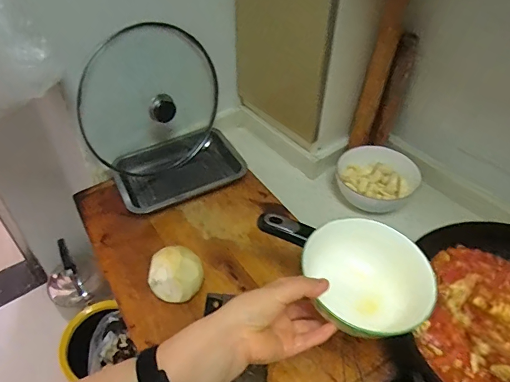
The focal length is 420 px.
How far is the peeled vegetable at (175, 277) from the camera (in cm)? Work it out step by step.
Opposite edges: (175, 245), (175, 303)
Physical span ≈ 9.4 cm
Apparent span = 303 - 245 = 58 px
Depth = focal length × physical span / apparent span = 420 × 9.4 / 58 = 68.1 cm
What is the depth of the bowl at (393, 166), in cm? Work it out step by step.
Opposite edges: (335, 177), (421, 177)
Physical span ≈ 17.1 cm
Apparent span = 421 - 335 = 86 px
Depth = focal length × physical span / apparent span = 420 × 17.1 / 86 = 83.5 cm
